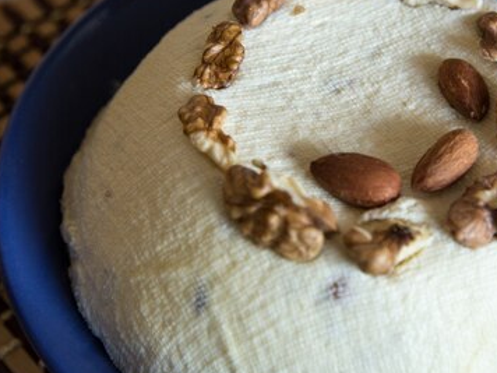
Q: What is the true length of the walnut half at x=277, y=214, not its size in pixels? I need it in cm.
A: 2.6 centimetres
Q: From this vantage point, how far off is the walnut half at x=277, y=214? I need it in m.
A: 0.400 metres
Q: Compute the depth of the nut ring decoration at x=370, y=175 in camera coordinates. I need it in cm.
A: 40.6 centimetres
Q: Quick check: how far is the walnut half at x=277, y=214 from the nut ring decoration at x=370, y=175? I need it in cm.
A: 2.4 centimetres
